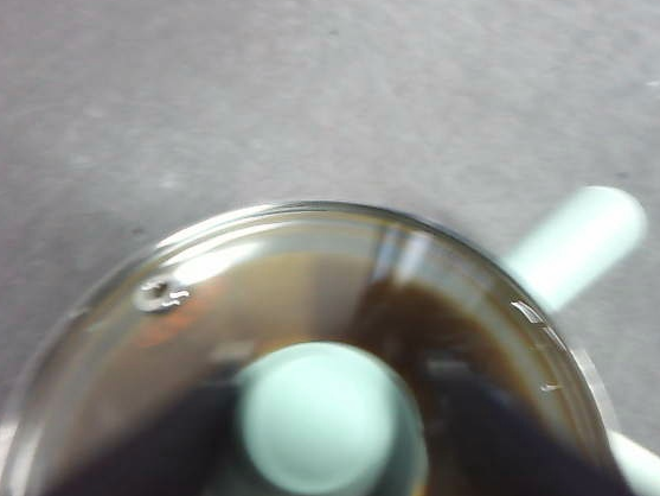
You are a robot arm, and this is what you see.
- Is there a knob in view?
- yep
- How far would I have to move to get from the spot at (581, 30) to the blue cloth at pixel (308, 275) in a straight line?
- not in frame
